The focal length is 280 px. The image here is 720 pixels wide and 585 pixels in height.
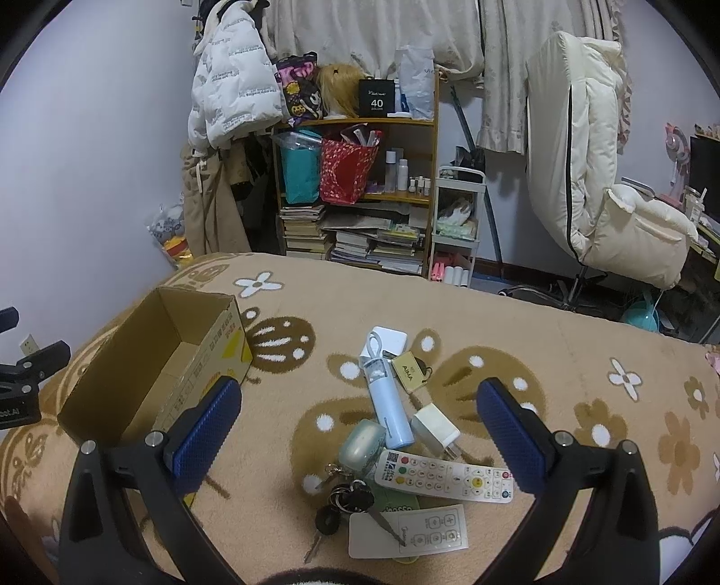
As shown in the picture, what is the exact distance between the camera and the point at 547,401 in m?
0.29

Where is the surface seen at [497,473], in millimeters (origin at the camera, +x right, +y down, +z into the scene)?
(145, 181, 220)

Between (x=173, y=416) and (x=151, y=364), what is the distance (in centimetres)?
18.2

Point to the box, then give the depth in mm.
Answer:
(153, 369), 313 mm

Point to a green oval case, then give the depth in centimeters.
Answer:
[360,445], 22.3 centimeters

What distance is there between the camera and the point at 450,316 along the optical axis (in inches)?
17.66

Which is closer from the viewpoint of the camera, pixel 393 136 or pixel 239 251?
pixel 393 136

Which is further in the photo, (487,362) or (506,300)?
(506,300)

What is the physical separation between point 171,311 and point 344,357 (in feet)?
0.89

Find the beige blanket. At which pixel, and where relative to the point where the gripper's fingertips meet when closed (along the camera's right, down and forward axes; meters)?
(562, 369), offset (0.311, 0.071, 0.201)

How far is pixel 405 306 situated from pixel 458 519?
1.136 feet

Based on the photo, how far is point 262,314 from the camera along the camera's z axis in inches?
17.63

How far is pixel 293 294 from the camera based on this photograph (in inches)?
19.72

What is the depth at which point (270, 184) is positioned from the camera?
48.51 inches

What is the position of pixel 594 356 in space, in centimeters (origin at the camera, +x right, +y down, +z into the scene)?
(40.8, 9.9, 34.4)

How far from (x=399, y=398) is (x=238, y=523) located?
22.6 cm

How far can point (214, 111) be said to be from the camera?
681 millimetres

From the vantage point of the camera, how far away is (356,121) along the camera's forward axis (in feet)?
2.97

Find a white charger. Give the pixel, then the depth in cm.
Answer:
[434, 425], 24.9 cm

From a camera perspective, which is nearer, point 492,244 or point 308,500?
point 308,500

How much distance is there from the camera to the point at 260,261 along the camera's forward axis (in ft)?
2.02

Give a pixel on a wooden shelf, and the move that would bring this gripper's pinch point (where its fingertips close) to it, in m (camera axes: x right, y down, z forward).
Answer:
(405, 198), offset (0.187, -0.444, 0.931)

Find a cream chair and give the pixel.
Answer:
(598, 193)
